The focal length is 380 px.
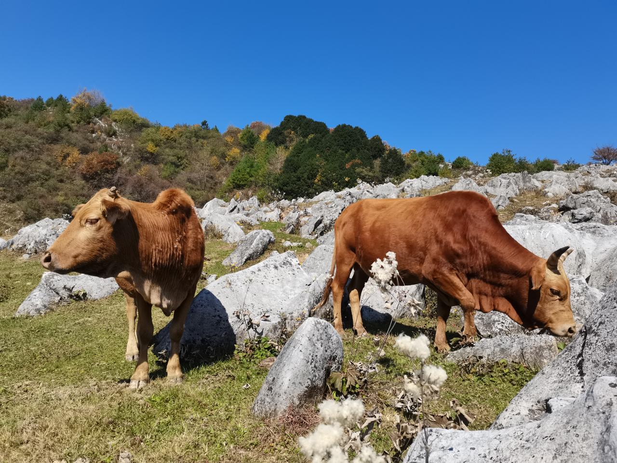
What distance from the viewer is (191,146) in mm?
63125

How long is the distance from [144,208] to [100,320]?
16.3ft

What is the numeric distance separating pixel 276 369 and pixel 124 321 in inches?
219

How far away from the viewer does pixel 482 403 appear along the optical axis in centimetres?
437

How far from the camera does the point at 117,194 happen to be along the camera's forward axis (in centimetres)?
438

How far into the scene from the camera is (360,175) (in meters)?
44.9

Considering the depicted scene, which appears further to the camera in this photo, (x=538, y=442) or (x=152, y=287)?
(x=152, y=287)

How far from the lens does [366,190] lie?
30.3 m

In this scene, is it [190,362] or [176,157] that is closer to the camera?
[190,362]

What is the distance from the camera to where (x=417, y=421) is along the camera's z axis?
2812mm

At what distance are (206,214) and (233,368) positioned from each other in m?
19.7

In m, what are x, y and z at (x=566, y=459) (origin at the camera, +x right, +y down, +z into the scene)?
(1.19, 1.06, 1.76)

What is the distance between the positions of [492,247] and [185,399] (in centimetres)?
479

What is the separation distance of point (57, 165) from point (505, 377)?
50705 mm

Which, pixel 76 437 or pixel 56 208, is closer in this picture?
pixel 76 437

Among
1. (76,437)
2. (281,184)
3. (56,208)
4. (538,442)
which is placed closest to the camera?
(538,442)

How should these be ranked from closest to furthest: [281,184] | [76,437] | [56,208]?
1. [76,437]
2. [56,208]
3. [281,184]

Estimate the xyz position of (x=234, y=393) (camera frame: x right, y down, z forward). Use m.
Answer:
(-0.91, 1.99, 4.65)

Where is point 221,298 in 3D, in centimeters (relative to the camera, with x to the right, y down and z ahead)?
(-154, 117, 668)

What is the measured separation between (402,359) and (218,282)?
353 cm

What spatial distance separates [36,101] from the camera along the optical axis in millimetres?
58219

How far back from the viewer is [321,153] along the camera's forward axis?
52.7 meters

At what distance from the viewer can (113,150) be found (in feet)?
179
